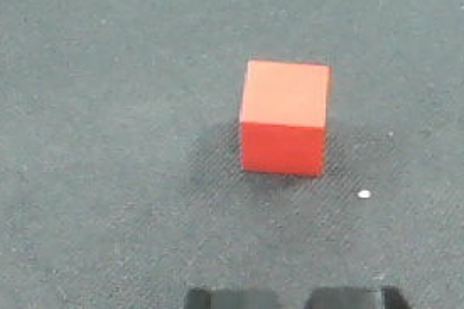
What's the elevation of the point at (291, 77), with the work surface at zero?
32 mm.

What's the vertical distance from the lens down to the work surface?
284 mm.

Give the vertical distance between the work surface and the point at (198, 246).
0 mm.

